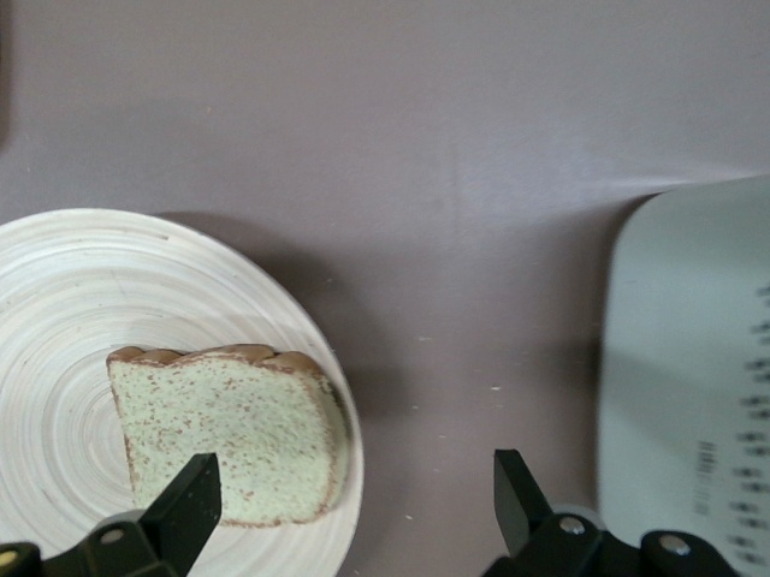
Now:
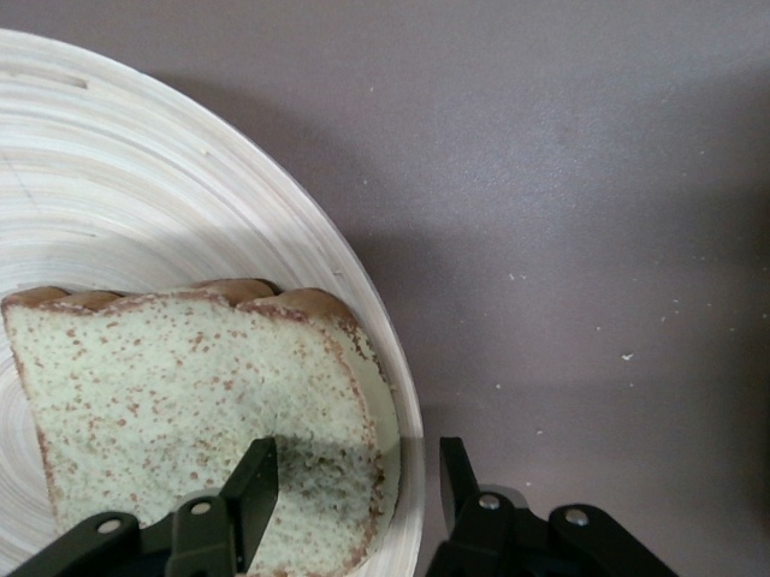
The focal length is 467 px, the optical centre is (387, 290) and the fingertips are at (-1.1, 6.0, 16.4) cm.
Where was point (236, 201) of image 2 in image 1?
[251, 301]
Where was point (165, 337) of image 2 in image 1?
[209, 380]
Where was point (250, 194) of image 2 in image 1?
[260, 298]
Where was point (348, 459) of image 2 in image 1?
[316, 450]
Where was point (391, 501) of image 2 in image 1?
[342, 475]
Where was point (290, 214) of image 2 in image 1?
[284, 311]
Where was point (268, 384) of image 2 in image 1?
[271, 408]
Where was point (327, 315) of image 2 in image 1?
[305, 369]
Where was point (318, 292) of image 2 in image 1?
[299, 355]
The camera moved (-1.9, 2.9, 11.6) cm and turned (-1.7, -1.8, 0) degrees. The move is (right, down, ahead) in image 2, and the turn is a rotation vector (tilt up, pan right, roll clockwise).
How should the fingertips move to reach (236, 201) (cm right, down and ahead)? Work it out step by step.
In image 1: (251, 301)
Lens distortion: small
With the camera's turn undone = (251, 301) rotated by (1.7, 1.8, 0) degrees = (267, 287)
Parallax in y = 287 - 201 = 86 px
Pixels from centre = 287 - 290 = -3 px
Depth = (focal length * move down - pixels from centre * move ahead) / parallax = (467 * 2.9 - (-3) * 11.6) / 86 = (1354.3 - (-34.8)) / 86 = 1389.1 / 86 = 16.2 cm
Right of the camera = (x - centre x) * depth / focal length = (236 - 387) * 16.2 / 467 = -5.2 cm
Down from the camera = (y - centre y) * depth / focal length = (201 - 290) * 16.2 / 467 = -3.1 cm
Offset = (right, down, depth) - fingertips = (-5.2, -3.1, 16.2) - (-1.1, 6.0, 16.4) = (-4.1, -9.1, -0.2) cm
Between the fingers? no
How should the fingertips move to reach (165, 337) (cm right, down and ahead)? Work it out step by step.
In image 1: (209, 380)
Lens distortion: small
With the camera's turn undone = (209, 380) rotated by (1.7, 1.8, 0) degrees = (226, 365)
Parallax in x = 226 - 165 = 61 px
Pixels from centre = 226 - 387 = -161 px
Depth = (focal length * move right - pixels from centre * move ahead) / parallax = (467 * (-1.9) - (-161) * 11.6) / 61 = (-887.3 - (-1867.6)) / 61 = 980.3 / 61 = 16.1 cm
Right of the camera = (x - centre x) * depth / focal length = (165 - 387) * 16.1 / 467 = -7.7 cm
Down from the camera = (y - centre y) * depth / focal length = (337 - 290) * 16.1 / 467 = 1.6 cm
Offset = (right, down, depth) - fingertips = (-7.7, 1.6, 16.1) - (-1.1, 6.0, 16.4) = (-6.6, -4.4, -0.3) cm
Between the fingers? no
